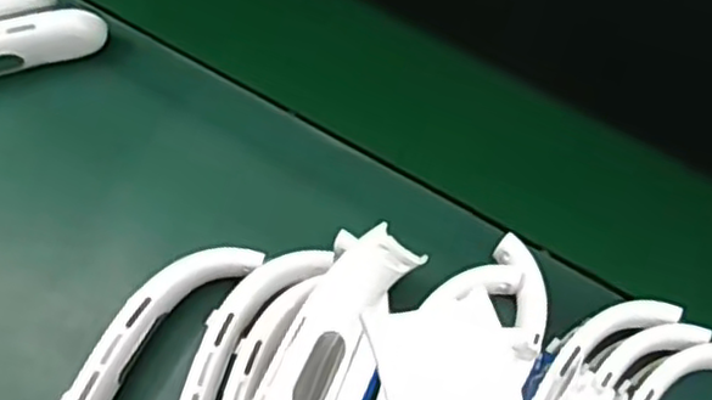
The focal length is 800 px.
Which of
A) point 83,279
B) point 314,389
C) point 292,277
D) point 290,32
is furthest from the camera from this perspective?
point 290,32

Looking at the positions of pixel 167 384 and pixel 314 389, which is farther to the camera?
pixel 167 384

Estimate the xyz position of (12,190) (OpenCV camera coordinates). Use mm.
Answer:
(-276, -7, 685)

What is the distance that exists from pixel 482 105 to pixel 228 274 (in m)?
0.435

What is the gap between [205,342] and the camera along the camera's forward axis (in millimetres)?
561

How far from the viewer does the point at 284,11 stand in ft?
2.881

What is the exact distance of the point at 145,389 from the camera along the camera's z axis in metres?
0.586

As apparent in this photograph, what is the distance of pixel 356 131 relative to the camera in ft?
2.979

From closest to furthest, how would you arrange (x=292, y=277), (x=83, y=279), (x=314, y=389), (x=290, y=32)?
1. (x=314, y=389)
2. (x=292, y=277)
3. (x=83, y=279)
4. (x=290, y=32)

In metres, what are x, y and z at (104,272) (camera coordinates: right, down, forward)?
(-0.200, 0.059, 0.663)

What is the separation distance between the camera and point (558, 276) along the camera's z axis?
625mm

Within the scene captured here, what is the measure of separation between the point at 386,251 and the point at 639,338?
19.1 cm

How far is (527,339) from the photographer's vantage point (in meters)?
0.549

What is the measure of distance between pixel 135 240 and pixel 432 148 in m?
0.377

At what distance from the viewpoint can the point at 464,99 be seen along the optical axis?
918 mm

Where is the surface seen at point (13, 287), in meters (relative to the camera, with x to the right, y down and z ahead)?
(-0.264, 0.069, 0.652)

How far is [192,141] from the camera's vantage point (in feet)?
2.272

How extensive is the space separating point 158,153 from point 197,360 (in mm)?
212

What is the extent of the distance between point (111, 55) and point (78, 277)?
0.192 meters

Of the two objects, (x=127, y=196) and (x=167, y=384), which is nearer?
(x=167, y=384)

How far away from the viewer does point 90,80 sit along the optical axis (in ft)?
2.332

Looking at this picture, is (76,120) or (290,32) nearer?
(76,120)

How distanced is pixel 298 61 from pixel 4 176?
0.327 metres
